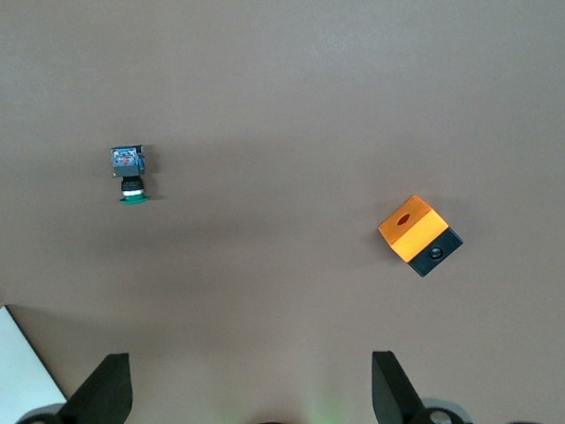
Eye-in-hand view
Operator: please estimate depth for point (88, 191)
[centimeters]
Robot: Approx. 58.2 centimeters.
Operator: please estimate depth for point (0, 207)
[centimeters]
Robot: Approx. 58.8 centimeters.
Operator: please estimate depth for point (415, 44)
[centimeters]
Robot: Approx. 52.6 centimeters.
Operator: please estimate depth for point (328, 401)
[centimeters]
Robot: Approx. 69.2 centimeters.
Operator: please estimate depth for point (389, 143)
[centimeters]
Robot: Approx. 56.5 centimeters.
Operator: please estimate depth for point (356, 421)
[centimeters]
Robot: Approx. 70.6 centimeters.
